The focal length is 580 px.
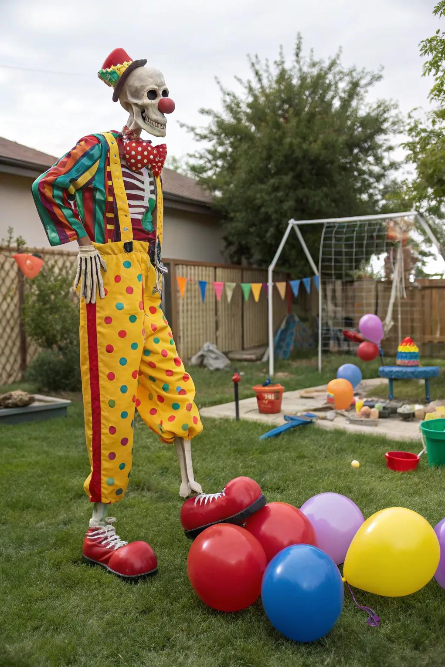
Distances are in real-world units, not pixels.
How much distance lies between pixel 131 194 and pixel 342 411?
3.83 m

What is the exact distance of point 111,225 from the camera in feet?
8.26

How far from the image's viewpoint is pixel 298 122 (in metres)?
11.1

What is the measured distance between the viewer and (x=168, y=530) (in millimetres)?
2957

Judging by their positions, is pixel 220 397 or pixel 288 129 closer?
pixel 220 397

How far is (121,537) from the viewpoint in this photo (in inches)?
112

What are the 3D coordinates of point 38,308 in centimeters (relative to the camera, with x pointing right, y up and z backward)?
(-233, 32, -730)

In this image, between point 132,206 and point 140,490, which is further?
point 140,490

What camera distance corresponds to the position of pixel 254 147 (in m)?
11.3

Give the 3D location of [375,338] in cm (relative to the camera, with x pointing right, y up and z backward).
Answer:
(189, -6, -716)

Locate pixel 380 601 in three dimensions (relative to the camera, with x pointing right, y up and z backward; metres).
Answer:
(0.62, -1.05, -2.26)

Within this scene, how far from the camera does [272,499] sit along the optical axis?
3305 millimetres

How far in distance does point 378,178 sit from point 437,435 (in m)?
9.84

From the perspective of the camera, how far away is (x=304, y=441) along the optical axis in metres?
4.66

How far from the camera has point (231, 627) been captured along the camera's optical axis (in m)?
2.08

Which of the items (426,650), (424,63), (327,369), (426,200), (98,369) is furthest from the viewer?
(327,369)

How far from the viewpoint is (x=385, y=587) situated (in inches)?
83.4

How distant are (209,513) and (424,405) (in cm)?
407

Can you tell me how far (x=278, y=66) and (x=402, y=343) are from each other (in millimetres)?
7882

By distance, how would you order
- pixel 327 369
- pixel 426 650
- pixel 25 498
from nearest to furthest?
pixel 426 650
pixel 25 498
pixel 327 369

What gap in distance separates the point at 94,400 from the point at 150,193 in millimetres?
965

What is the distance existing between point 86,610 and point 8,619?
281 millimetres

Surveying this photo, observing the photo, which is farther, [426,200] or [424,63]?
[426,200]
